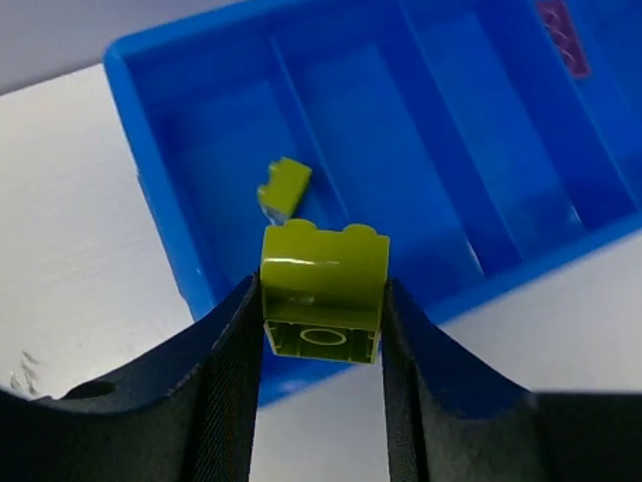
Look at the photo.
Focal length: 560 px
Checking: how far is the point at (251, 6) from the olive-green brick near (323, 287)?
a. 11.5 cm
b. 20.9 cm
b. 20.9 cm
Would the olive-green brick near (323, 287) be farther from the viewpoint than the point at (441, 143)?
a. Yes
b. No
b. No
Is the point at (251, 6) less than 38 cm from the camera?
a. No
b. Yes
b. Yes
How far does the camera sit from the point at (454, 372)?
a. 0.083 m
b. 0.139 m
a. 0.083 m
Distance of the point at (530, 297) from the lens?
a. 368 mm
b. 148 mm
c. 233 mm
a. 368 mm
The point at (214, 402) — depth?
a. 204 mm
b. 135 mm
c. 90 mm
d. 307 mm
c. 90 mm
